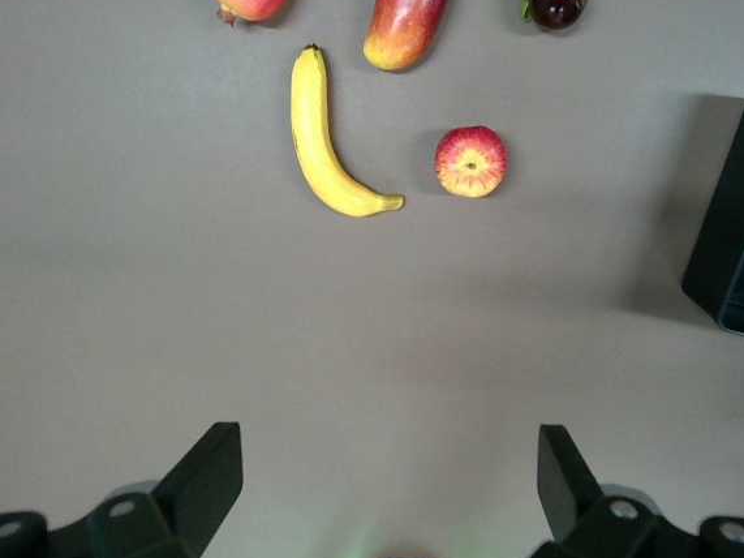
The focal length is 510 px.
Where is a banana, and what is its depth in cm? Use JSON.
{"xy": [331, 183], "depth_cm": 54.0}
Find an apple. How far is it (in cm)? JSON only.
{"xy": [471, 157], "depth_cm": 50.4}
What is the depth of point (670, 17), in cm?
52.2
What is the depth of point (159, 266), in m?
0.611
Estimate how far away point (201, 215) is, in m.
0.594
